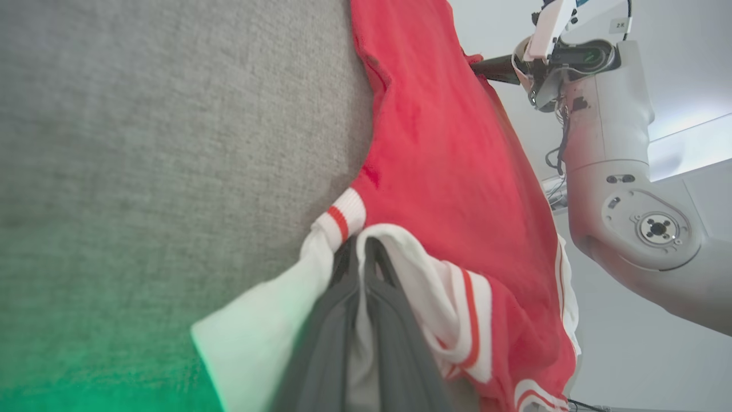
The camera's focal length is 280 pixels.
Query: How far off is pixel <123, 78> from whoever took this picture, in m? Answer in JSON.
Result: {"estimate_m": 0.064}
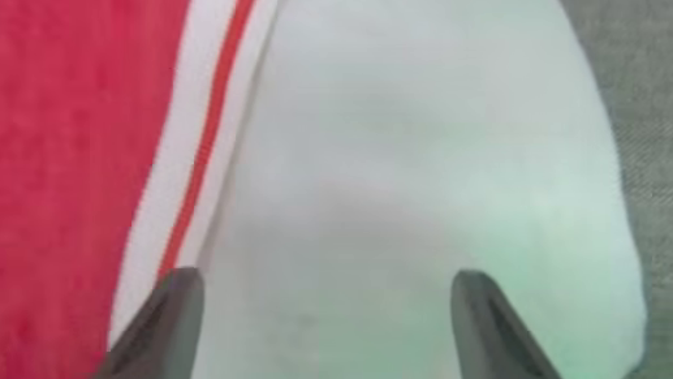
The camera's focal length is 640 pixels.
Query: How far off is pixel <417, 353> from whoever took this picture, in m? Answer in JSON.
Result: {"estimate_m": 0.124}
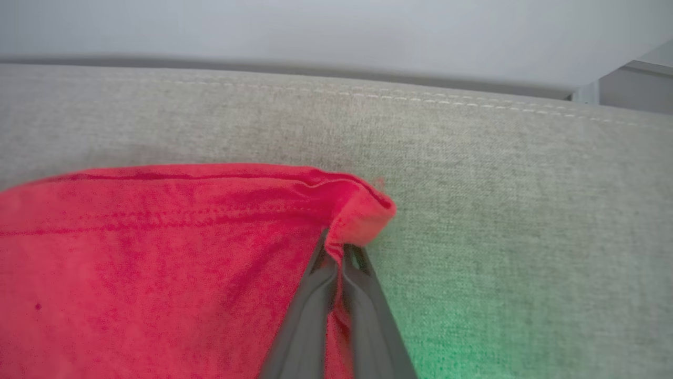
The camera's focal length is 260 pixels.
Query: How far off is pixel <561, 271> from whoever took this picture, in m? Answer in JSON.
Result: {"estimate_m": 0.094}
